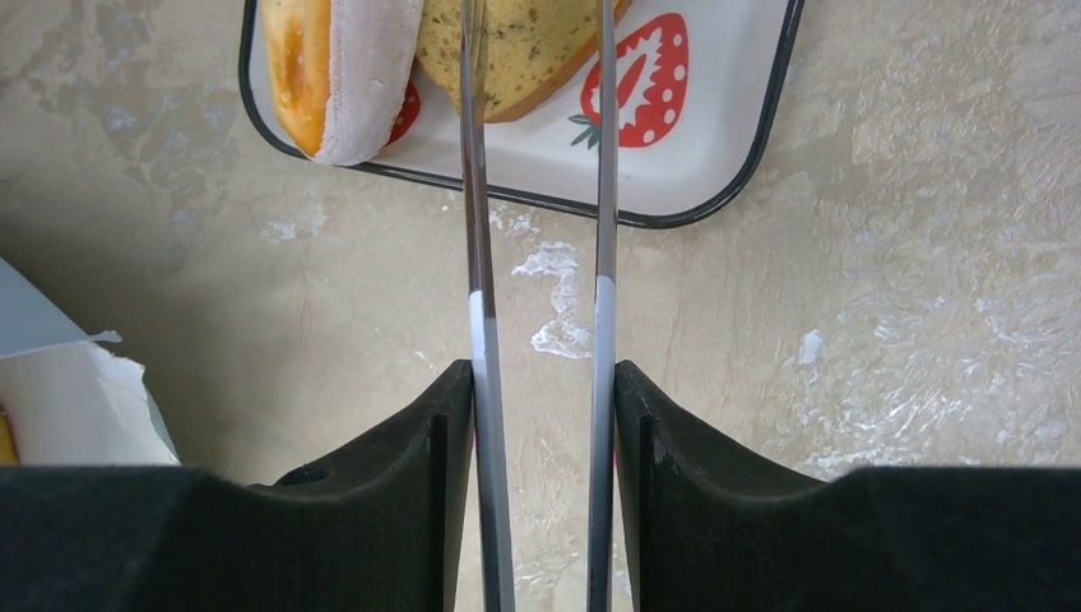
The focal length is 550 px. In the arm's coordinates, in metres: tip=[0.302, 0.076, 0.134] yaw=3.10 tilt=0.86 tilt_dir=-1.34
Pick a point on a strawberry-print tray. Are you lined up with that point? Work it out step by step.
Strawberry-print tray: pixel (704, 51)
Where the gripper would land, going straight down: (625, 328)
Error right in the image ≈ 0.036 m
Error up in the image ≈ 0.122 m
Image right, in the arm's axes = (cos(yaw), sin(yaw)) = (cos(3.10), sin(3.10)) = (-0.999, 0.042)
Image up, in the arm's axes = (-sin(yaw), cos(yaw)) = (-0.042, -0.999)
Move = error right · image right + error up · image up = 0.036 · (-0.999, 0.042) + 0.122 · (-0.042, -0.999) = (-0.041, -0.120) m
New position = tip + move = (0.302, 0.076) + (-0.041, -0.120) = (0.261, -0.044) m
Distance to move = √((-0.041)² + (-0.120)²) = 0.127 m
Lined up (within 0.02 m)? 0.127 ≥ 0.02, so no
